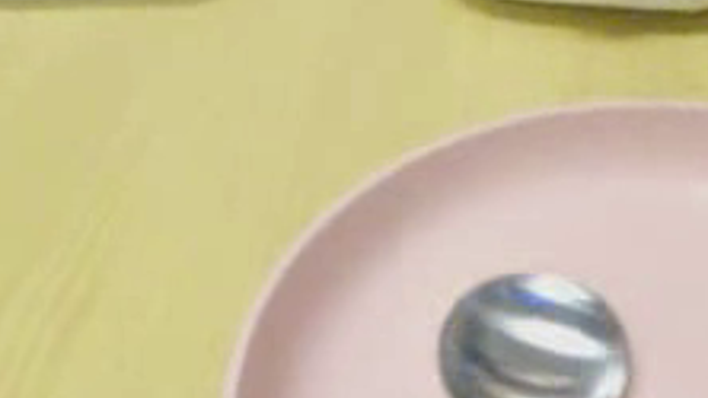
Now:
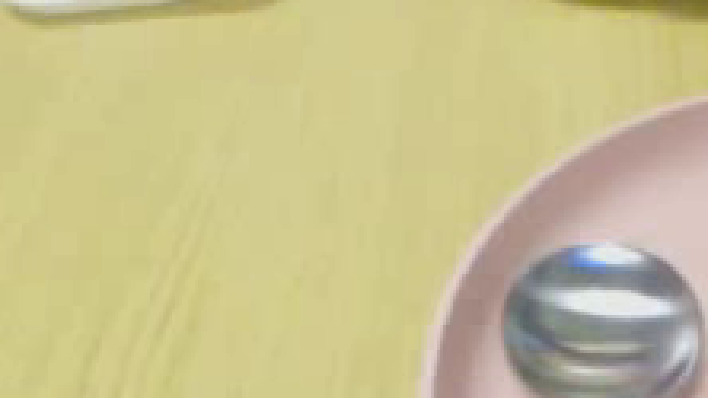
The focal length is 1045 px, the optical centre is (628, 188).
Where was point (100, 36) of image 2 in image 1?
[45, 23]
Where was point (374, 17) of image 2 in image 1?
[301, 21]
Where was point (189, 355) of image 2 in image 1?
[79, 332]
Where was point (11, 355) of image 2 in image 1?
out of view
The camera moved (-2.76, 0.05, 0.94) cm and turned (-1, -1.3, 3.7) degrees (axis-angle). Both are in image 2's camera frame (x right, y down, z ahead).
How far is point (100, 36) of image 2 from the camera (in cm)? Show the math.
In image 1: (45, 23)
Lens distortion: too large to triangulate
Estimated depth ≈ 37.9 cm
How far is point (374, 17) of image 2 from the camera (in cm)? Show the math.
In image 1: (301, 21)
Lens distortion: too large to triangulate
Estimated depth ≈ 38.8 cm
